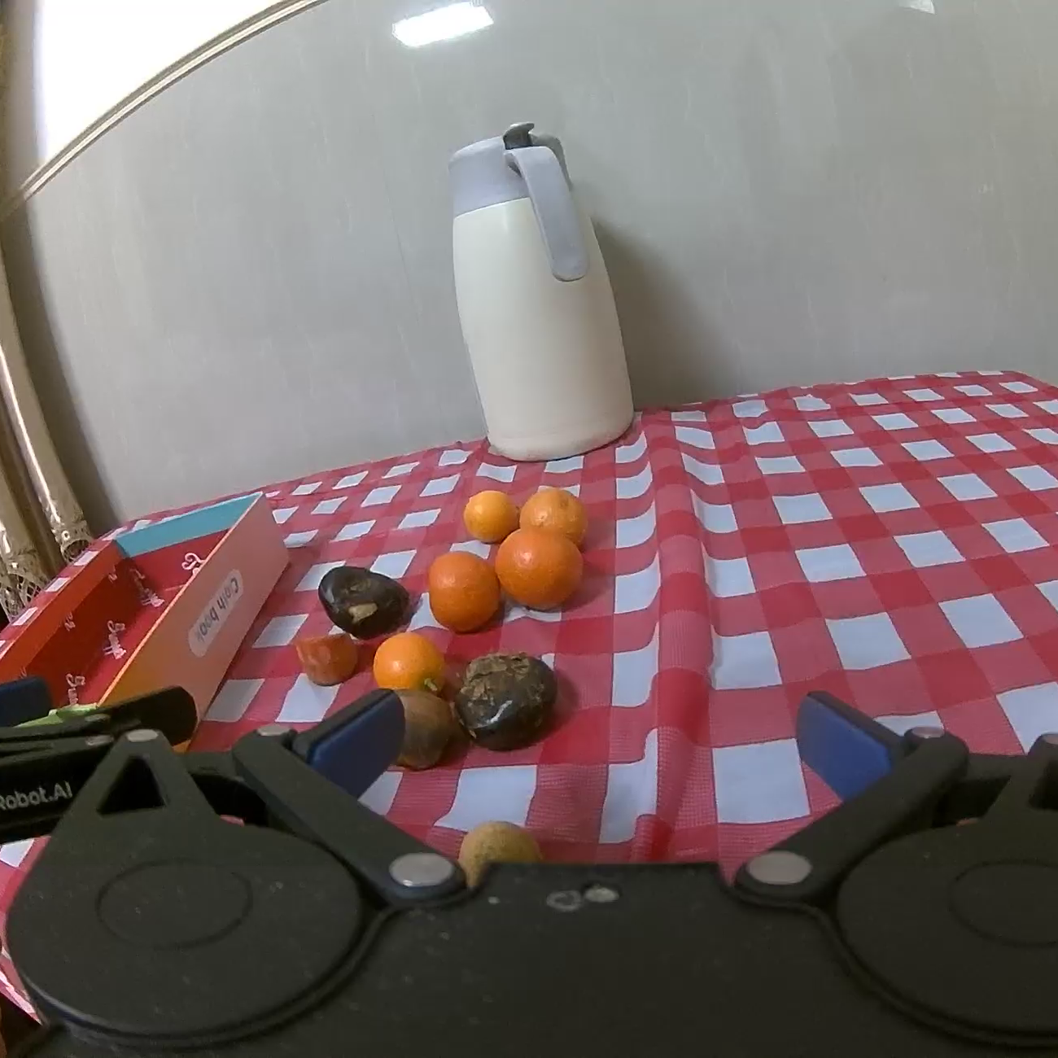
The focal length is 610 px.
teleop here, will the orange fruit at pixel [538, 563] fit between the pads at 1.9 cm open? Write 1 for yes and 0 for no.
0
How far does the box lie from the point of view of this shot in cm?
39.9 cm
